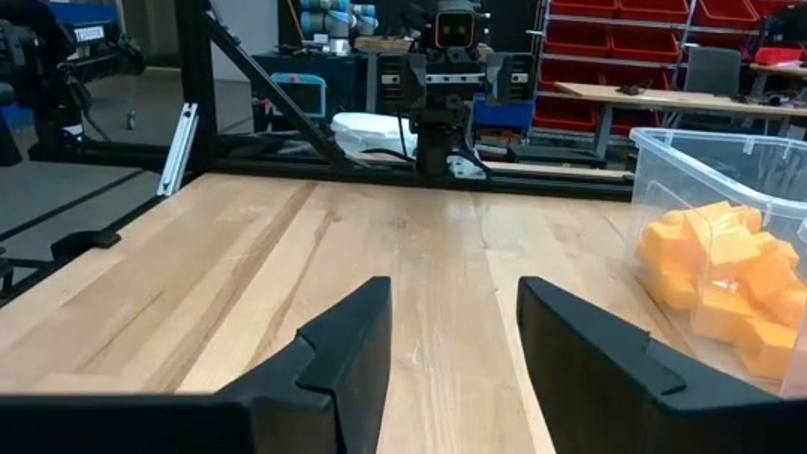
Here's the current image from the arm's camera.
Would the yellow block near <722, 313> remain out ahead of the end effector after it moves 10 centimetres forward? yes
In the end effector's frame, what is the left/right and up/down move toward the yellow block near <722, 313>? It's 25.5 centimetres to the right and 16.8 centimetres down.
